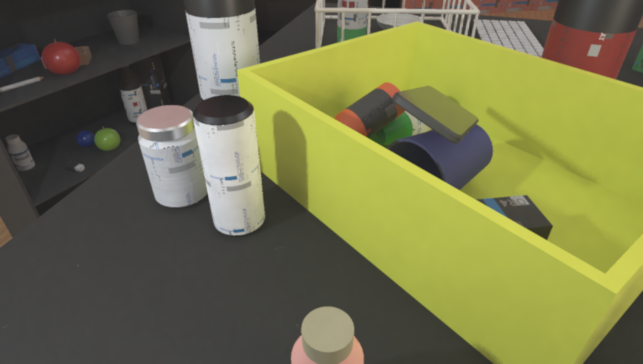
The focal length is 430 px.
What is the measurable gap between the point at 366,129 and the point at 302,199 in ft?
0.36

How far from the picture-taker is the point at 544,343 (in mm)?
279

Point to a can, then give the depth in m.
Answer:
[230, 163], 0.382 m

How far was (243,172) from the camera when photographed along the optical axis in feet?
1.29

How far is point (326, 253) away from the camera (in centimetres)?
41.8

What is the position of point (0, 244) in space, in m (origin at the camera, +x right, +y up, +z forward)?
(-0.975, -0.190, 1.311)

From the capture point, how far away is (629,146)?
46.2 cm

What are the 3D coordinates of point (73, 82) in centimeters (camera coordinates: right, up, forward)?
(-60.2, 24.3, 105.0)

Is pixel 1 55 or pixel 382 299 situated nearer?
pixel 382 299

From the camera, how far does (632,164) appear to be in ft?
1.53

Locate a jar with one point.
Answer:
(172, 155)

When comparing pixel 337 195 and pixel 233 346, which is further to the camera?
pixel 337 195

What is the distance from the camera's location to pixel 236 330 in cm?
34.9

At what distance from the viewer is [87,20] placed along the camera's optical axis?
130.9cm

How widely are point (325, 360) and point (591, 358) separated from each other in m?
0.23

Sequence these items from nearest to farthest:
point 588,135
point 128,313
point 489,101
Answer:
point 128,313
point 588,135
point 489,101

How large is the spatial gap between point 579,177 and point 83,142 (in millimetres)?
1240

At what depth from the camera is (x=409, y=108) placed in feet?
1.19

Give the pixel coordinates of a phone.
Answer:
[437, 112]

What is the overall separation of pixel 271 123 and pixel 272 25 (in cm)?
143.3
